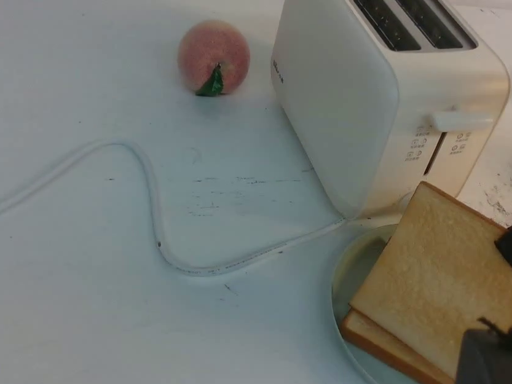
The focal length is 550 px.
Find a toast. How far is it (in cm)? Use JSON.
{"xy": [441, 281], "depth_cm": 41.6}
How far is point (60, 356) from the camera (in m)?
0.39
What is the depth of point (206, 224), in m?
0.49
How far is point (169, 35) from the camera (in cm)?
66.6
